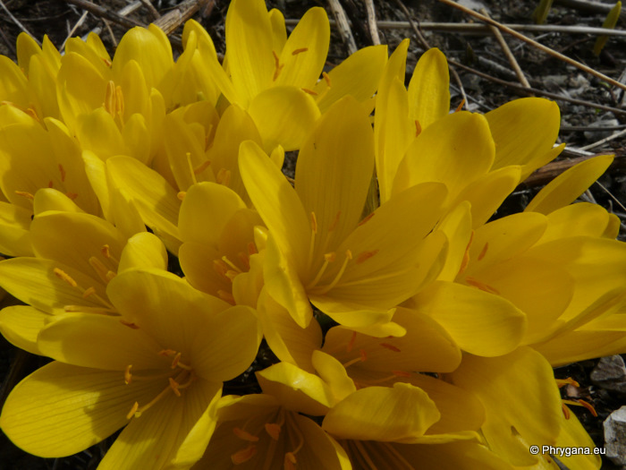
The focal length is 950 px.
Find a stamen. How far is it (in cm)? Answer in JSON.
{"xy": [339, 273], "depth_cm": 25.3}
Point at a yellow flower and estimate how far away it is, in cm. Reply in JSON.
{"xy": [336, 229], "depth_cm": 26.7}
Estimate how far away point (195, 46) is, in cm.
29.0
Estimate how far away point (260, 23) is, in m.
0.309
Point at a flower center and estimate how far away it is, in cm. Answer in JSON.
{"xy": [172, 376], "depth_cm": 25.6}
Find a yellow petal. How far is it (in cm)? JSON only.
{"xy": [382, 414], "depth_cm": 22.2}
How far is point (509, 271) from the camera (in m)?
0.252
